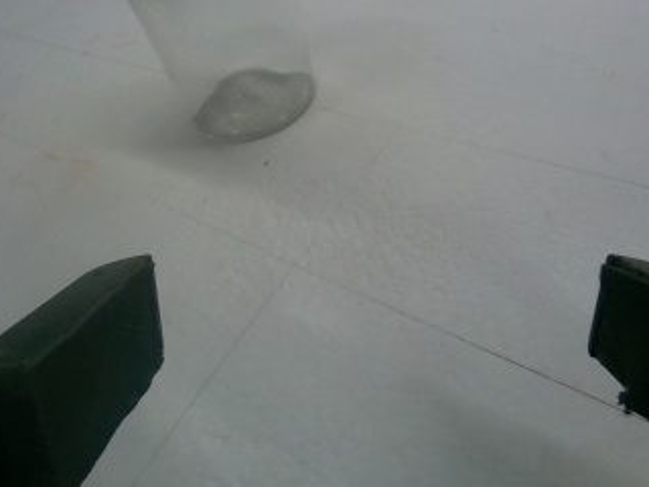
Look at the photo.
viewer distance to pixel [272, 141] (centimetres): 23.5
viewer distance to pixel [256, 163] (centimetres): 22.7
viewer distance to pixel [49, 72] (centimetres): 33.9
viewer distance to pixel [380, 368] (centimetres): 14.9
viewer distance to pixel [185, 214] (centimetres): 21.5
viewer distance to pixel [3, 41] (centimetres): 39.2
